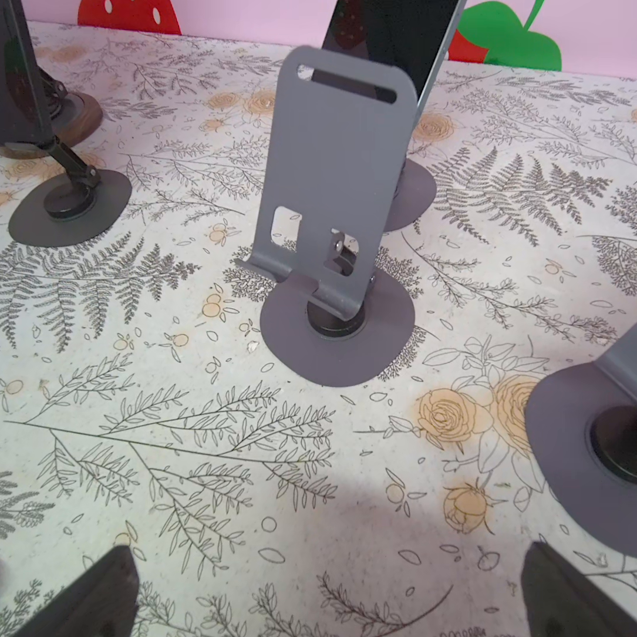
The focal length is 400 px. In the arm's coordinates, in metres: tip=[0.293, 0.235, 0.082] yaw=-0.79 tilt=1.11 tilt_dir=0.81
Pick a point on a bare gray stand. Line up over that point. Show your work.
Bare gray stand: pixel (337, 182)
Spot straight below the gripper: (335, 600)
Offset right in the picture ~ 0.006 m
Offset up in the picture ~ 0.121 m
Picture right, in the arm's axes = (cos(yaw), sin(yaw)) = (cos(-0.79), sin(-0.79)) = (0.704, -0.710)
Picture up, in the arm's axes = (-sin(yaw), cos(yaw)) = (0.710, 0.704)
Move = offset right * picture right + offset up * picture up = 0.006 * (0.704, -0.710) + 0.121 * (0.710, 0.704) = (0.090, 0.081) m
Goal = tip + move = (0.293, 0.235) + (0.090, 0.081) = (0.383, 0.316) m
Distance to move = sqrt(0.090**2 + 0.081**2) = 0.121 m
Lined up to begin with (within 0.02 m)? 0.121 >= 0.02, so no
